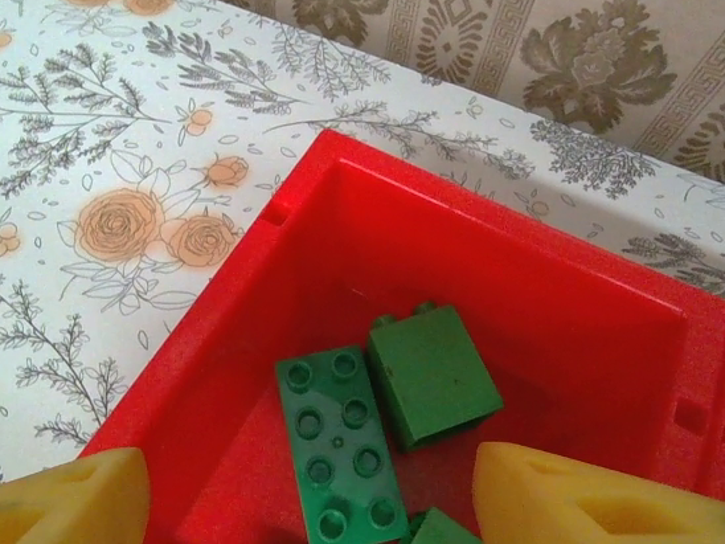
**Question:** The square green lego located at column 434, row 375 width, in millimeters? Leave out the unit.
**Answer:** 35

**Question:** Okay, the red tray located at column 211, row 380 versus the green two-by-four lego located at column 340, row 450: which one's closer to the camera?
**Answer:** red tray

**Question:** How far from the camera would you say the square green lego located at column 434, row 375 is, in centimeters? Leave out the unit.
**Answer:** 16.7

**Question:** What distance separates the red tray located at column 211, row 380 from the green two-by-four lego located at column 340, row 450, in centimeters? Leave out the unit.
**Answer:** 5.4

